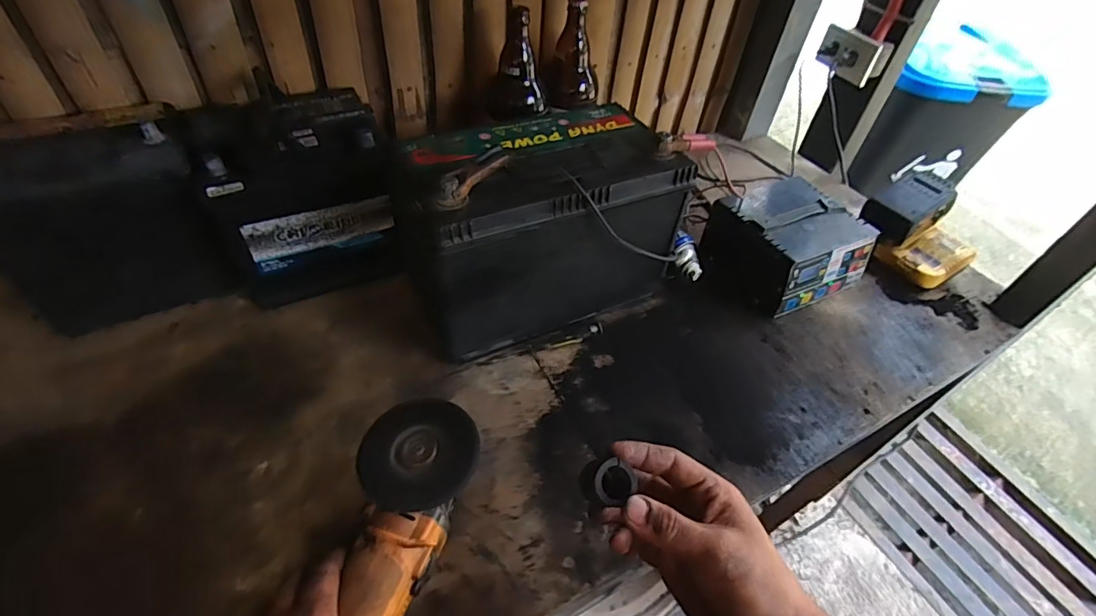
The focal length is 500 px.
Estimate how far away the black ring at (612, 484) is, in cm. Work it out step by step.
Endpoints: (614, 456), (614, 507)
Actual span ≈ 3.2 cm
Apparent span = 507 - 456 = 51 px
Depth = focal length × actual span / apparent span = 500 × 3.2 / 51 = 31.4 cm
